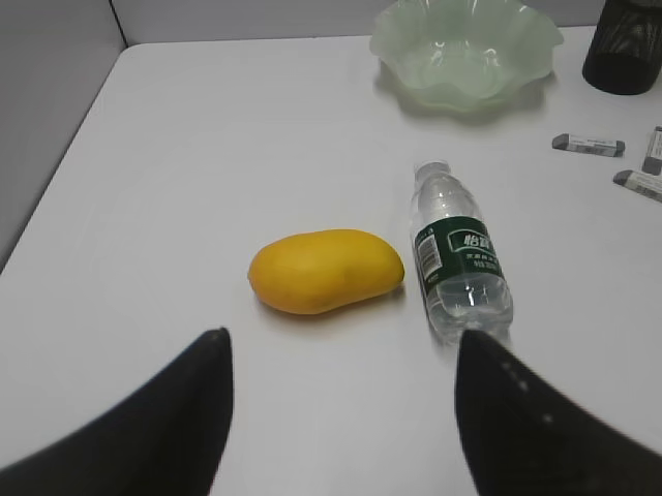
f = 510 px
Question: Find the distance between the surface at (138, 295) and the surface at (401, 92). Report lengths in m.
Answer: 0.370 m

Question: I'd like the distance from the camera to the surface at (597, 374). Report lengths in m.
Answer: 0.362 m

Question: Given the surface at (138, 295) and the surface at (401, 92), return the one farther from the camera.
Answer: the surface at (401, 92)

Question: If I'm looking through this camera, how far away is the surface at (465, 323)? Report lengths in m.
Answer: 0.358 m

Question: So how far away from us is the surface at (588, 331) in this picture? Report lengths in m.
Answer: 0.384 m

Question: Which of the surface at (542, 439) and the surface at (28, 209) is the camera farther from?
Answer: the surface at (28, 209)

